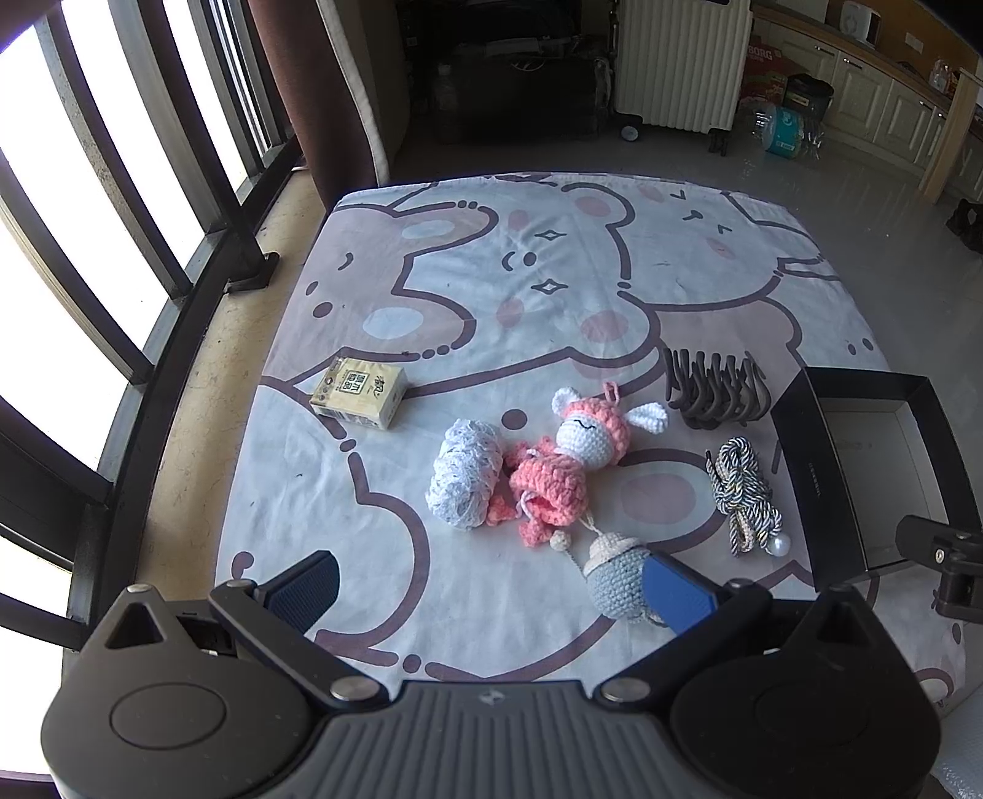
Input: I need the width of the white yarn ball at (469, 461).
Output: 0.048 m
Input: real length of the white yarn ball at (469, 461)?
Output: 0.081 m
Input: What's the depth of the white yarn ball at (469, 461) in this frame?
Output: 0.327 m
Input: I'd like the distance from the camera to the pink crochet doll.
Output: 0.302 m
